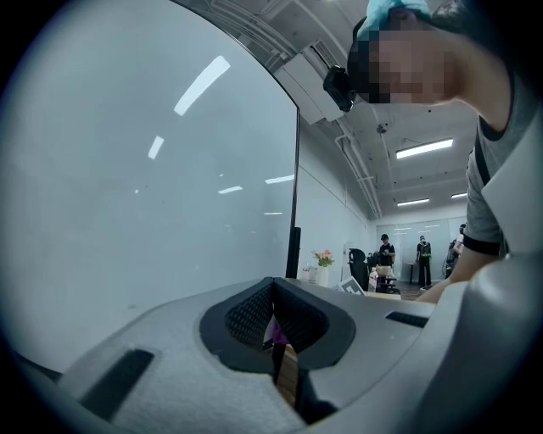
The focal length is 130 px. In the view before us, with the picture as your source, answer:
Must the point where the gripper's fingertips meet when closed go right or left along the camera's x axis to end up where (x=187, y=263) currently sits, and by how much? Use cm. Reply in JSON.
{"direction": "left", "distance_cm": 13.3}

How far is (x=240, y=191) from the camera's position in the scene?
9.75 inches

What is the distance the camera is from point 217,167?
212mm

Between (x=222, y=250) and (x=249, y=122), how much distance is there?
299mm

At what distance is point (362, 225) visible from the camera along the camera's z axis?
3708mm

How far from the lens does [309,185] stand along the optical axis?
1749mm

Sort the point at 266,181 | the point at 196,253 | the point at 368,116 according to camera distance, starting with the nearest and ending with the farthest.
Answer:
the point at 196,253, the point at 266,181, the point at 368,116

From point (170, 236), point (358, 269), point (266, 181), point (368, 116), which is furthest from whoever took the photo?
point (368, 116)

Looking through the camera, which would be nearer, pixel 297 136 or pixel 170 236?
pixel 170 236

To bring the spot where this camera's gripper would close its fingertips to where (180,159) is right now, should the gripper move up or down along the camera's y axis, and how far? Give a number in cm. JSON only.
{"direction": "up", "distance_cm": 13.6}

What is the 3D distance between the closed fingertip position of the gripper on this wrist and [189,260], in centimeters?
14.4

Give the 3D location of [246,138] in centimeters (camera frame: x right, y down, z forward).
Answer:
(-5.7, -17.3, 26.6)

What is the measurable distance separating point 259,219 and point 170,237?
0.566 ft

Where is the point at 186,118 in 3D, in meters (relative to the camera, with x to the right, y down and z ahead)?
(-0.143, -0.161, 0.161)

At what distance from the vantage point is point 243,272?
0.787 ft

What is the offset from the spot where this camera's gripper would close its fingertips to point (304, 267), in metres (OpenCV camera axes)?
(0.369, 0.564, 1.293)

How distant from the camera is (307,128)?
1917mm

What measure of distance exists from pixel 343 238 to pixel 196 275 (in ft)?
9.144

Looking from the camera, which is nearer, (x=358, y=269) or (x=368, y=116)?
(x=358, y=269)

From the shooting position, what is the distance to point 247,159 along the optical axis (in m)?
0.265

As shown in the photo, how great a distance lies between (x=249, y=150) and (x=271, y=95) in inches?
11.51

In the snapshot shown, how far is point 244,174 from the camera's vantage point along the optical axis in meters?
0.258

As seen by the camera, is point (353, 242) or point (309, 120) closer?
point (309, 120)

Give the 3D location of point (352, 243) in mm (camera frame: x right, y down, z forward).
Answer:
(1744, 635, 2475)

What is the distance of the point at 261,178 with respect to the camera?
29.5cm

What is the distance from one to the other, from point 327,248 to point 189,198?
2.135 metres

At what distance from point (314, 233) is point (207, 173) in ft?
5.609
